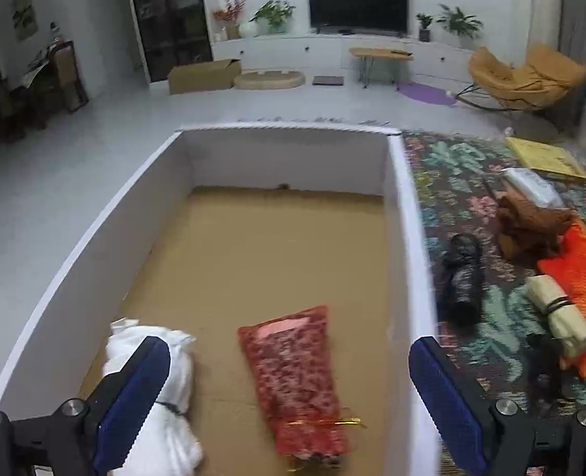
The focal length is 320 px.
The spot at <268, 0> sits 245.2 cm from the camera.
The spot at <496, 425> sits 6.0 cm from the camera.
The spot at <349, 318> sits 31.0 cm from the camera.
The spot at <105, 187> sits 171.3 cm from the camera.
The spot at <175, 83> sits 274.4 cm from the camera.
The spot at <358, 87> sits 249.4 cm from the camera.
